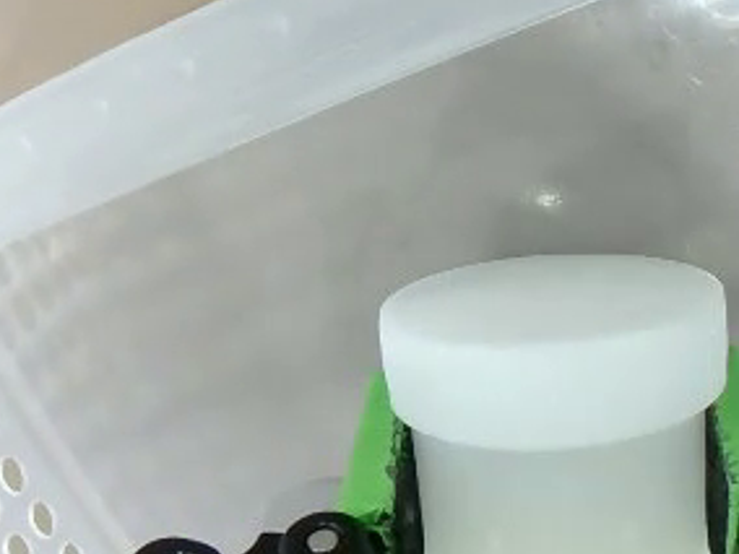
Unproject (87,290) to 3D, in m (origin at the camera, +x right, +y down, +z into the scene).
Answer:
(-0.055, 0.003, 0.180)

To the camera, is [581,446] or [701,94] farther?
[701,94]

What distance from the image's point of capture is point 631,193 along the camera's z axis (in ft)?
0.516

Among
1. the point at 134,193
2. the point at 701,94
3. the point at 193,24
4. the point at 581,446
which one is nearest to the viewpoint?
the point at 193,24

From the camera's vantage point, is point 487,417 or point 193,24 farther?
point 487,417

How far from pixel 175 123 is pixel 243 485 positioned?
12.2 centimetres

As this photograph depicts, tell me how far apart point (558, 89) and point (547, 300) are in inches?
1.60

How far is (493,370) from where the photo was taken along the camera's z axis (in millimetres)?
120

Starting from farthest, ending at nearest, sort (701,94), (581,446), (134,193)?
1. (134,193)
2. (701,94)
3. (581,446)

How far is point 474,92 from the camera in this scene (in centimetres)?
15.4

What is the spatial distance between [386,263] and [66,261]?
0.206 feet

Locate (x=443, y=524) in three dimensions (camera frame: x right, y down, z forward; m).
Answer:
(0.010, 0.035, 0.129)

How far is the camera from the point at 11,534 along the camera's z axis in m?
0.183

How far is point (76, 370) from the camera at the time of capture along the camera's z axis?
0.617 ft

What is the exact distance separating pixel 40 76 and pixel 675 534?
133 millimetres

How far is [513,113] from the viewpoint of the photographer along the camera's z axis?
15.5 cm

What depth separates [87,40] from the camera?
161 mm

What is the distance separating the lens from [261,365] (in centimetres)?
18.1

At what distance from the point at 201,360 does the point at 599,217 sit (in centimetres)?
8.1

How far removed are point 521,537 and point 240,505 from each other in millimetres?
88

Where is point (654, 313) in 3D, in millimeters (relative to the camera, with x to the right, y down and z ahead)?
(38, 5, 121)

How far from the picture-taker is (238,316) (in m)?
0.178

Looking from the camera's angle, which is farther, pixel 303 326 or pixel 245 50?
pixel 303 326
